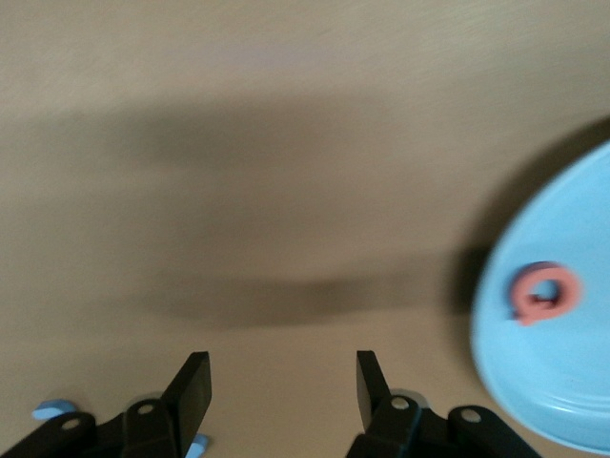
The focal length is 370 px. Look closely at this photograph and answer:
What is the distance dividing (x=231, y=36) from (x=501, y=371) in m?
0.226

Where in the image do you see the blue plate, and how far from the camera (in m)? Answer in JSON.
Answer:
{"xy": [572, 381], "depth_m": 0.219}

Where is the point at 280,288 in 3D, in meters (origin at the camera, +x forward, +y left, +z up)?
(0.215, 0.016, -0.034)

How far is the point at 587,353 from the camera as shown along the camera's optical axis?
8.33 inches

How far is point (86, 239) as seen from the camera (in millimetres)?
211

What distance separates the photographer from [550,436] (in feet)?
0.690

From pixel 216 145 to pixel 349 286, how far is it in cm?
10.5

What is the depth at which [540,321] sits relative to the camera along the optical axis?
205mm

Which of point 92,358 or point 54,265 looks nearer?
point 54,265

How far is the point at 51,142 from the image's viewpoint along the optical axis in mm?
191

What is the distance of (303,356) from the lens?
23.2cm

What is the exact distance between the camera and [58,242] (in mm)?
213

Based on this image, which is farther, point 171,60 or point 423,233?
point 423,233

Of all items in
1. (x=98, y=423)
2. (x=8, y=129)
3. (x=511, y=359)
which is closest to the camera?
(x=8, y=129)

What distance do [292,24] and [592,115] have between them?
144 mm

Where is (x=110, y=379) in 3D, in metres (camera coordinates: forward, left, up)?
(0.251, 0.135, -0.102)

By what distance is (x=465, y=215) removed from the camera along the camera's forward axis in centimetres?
19.0

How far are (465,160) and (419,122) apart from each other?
0.030 metres
